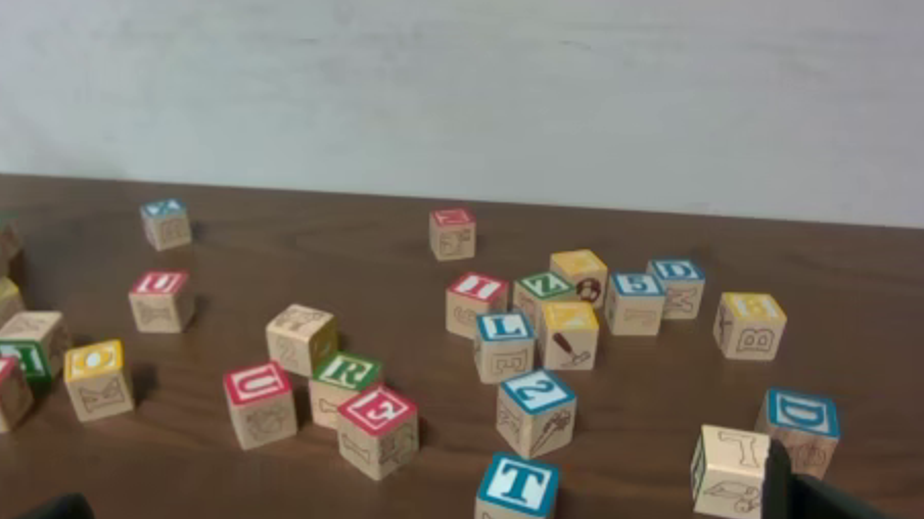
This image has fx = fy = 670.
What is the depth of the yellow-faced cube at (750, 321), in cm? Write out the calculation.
Real span ≈ 3.9 cm
Endpoints: (748, 358), (752, 294)
Apparent span = √((752 - 748)² + (358 - 294)²) = 64 px
Depth = focal length · real span / apparent span = 670 · 3.9 / 64 = 40.8 cm
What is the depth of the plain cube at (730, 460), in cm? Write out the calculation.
Real span ≈ 3.9 cm
Endpoints: (722, 515), (735, 430)
Apparent span = √((735 - 722)² + (515 - 430)²) = 86 px
Depth = focal length · real span / apparent span = 670 · 3.9 / 86 = 30.4 cm
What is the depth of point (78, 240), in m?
0.561
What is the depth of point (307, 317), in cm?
39.5
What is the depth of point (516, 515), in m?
0.273
